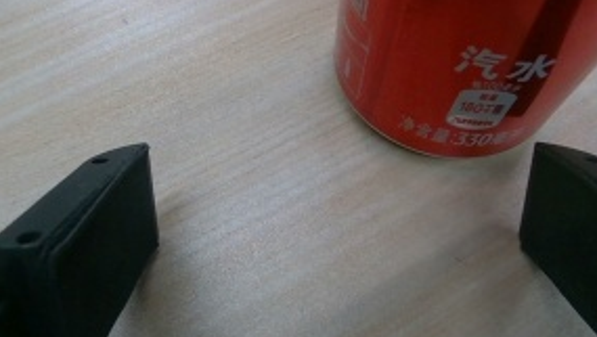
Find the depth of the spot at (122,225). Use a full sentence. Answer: The z-distance from the camera to the spot at (122,225) is 76 millimeters.
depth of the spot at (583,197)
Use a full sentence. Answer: The distance between the lens and the spot at (583,197) is 73 millimeters.
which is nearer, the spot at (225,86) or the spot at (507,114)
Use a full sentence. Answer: Of the spot at (225,86) and the spot at (507,114), the shallower in depth is the spot at (507,114).
